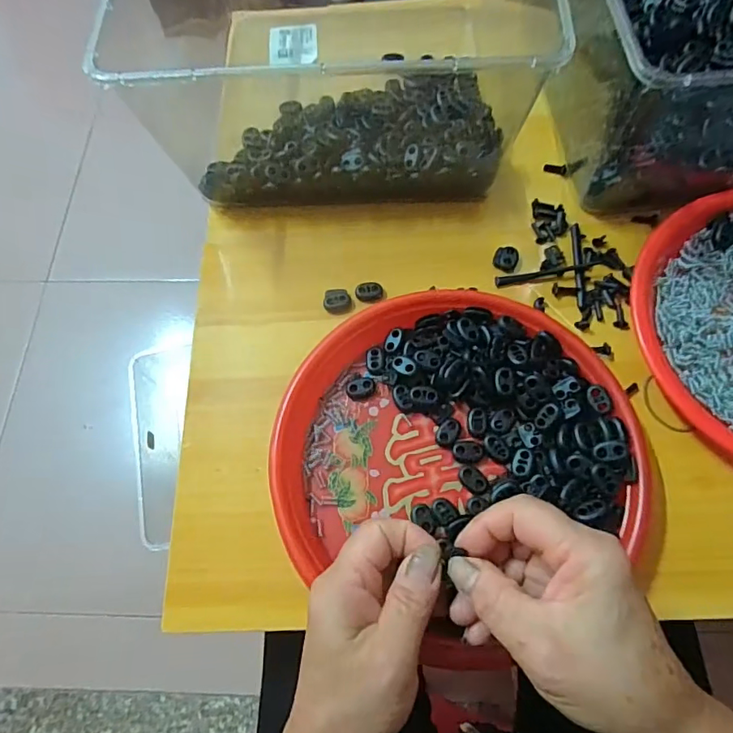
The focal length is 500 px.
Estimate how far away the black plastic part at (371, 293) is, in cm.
39.7
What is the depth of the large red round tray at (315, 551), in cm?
33.9
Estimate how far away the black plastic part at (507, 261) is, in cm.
40.2
